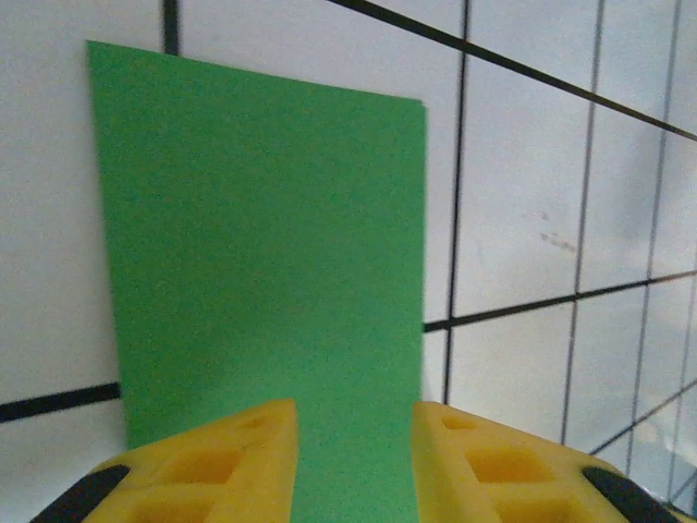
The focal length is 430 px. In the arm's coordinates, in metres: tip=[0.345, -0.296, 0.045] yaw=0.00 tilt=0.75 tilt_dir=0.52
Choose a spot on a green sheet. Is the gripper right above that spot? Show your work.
Green sheet: at (265, 195)
Going straight down, the gripper lands at: (275, 376)
Error right in the picture ≈ -0.002 m
Error up in the picture ≈ 0.050 m
Picture right, in the arm's axes = (cos(yaw), sin(yaw)) = (cos(0.00), sin(0.00)) = (1.000, 0.000)
Picture up, in the arm's axes = (-sin(yaw), cos(yaw)) = (0.000, 1.000)
Move = error right × picture right + error up × picture up = -0.002 × (1.000, 0.000) + 0.050 × (0.000, 1.000) = (-0.002, 0.050) m
New position = tip + move = (0.345, -0.296) + (-0.002, 0.050) = (0.343, -0.246) m
Length of the move = √((-0.002)² + 0.050²) = 0.050 m
Lined up (within 0.02 m)? 0.050 ≥ 0.02, so no
